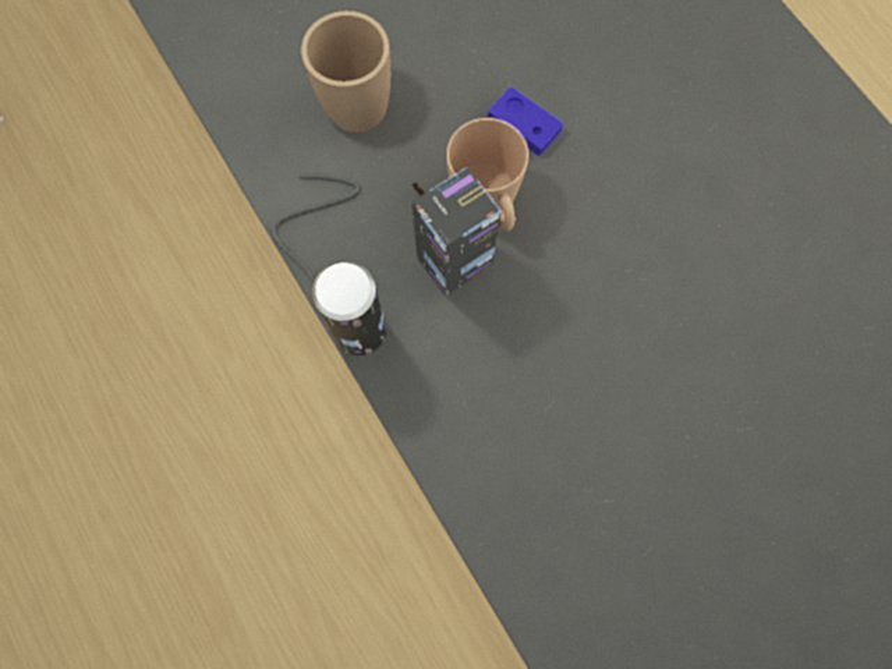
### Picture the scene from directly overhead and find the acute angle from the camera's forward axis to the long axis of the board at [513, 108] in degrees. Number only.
51

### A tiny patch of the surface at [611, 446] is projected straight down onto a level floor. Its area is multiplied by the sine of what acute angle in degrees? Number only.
90

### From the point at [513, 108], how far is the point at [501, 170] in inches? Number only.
2.9

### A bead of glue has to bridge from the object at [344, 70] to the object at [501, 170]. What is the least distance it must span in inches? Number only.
3.7

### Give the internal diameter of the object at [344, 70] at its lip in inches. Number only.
3.0

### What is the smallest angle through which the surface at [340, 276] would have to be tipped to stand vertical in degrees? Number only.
90

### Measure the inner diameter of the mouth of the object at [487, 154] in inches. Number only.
3.0

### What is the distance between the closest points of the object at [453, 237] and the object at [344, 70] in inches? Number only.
5.8

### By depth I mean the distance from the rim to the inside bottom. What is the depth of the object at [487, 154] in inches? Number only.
3.1

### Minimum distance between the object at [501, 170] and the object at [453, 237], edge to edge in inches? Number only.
0.3

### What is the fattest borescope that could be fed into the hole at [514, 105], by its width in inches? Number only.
0.8

